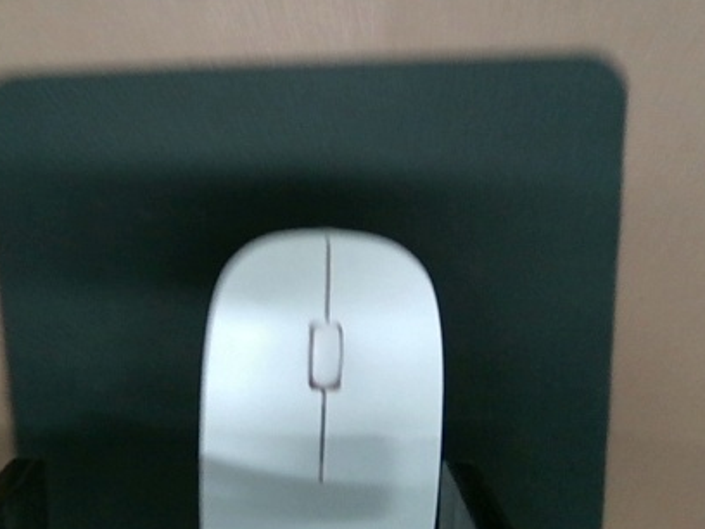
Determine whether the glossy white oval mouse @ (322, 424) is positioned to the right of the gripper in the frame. yes
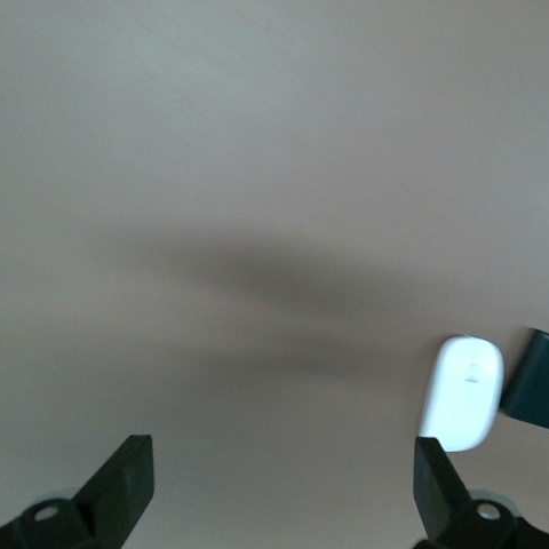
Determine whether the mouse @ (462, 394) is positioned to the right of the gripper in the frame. yes
